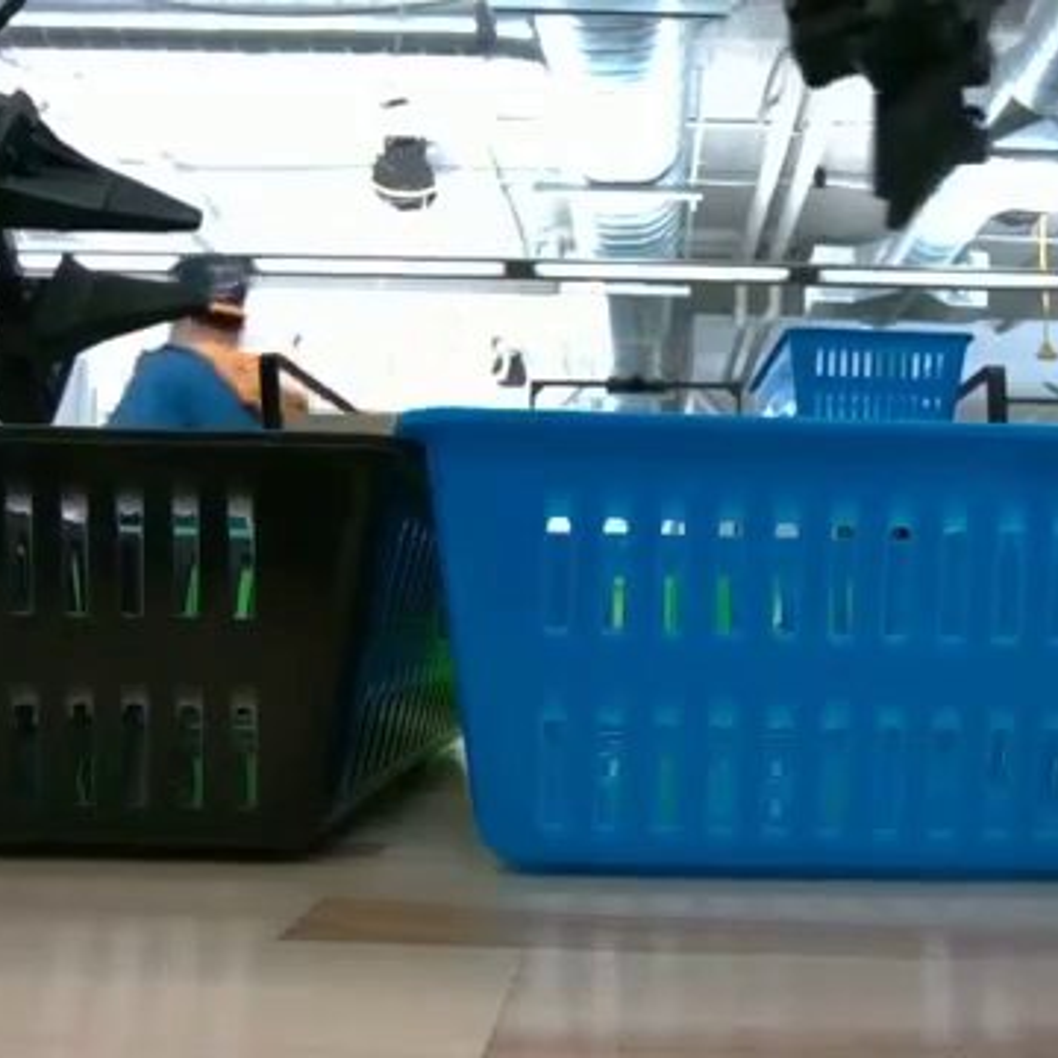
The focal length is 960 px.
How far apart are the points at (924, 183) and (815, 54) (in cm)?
9.9
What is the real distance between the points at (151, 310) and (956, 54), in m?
0.40
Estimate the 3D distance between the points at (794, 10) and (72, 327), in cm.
40.4
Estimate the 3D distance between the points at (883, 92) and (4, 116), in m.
0.40
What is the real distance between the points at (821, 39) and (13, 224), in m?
0.41
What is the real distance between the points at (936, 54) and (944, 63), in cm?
0.7
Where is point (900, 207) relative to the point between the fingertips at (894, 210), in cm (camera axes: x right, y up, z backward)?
0.8, 0.8, -1.8
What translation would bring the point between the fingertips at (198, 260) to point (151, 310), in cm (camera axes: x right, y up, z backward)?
-2.3, -2.2, -0.3
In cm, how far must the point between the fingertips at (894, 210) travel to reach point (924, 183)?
3.3
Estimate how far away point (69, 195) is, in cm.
38.3
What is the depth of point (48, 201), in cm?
37.6
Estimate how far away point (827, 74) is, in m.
0.57
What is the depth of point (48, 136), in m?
0.39
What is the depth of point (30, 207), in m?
0.37
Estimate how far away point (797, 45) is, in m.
0.54
